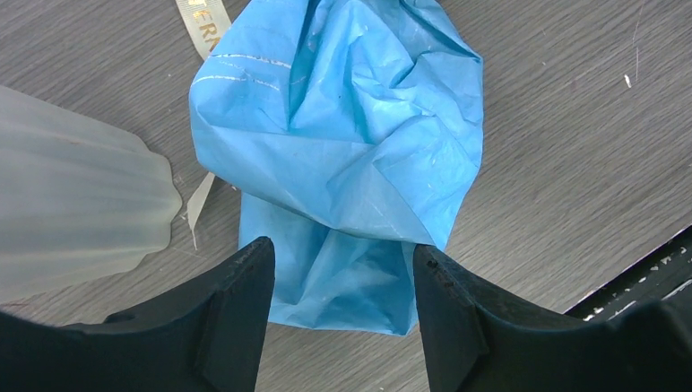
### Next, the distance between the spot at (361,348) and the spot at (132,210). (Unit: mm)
145 mm

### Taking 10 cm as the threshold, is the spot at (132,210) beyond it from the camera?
Yes

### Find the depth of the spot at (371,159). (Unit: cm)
12.7 cm

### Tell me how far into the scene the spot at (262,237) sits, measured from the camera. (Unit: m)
0.145 m

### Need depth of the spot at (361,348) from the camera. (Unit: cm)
22.7 cm

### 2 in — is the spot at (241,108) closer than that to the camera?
No

